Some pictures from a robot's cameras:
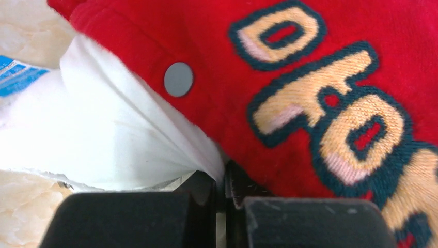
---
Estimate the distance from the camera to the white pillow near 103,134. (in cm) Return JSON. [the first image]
{"value_cm": 13.2}
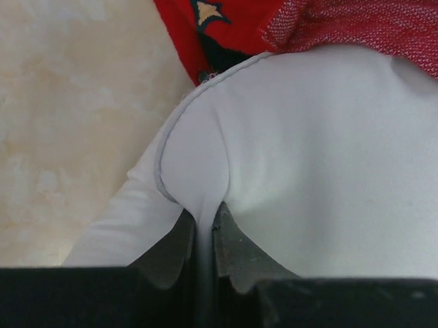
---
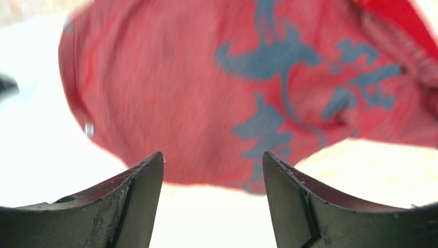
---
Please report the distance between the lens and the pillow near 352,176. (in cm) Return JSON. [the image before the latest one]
{"value_cm": 13.7}
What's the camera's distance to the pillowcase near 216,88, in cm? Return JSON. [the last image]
{"value_cm": 27.8}
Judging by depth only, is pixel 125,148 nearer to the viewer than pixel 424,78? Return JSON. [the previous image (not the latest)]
{"value": false}
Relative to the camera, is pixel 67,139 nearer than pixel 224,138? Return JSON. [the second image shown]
{"value": false}
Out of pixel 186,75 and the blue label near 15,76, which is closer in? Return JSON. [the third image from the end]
{"value": "pixel 186,75"}
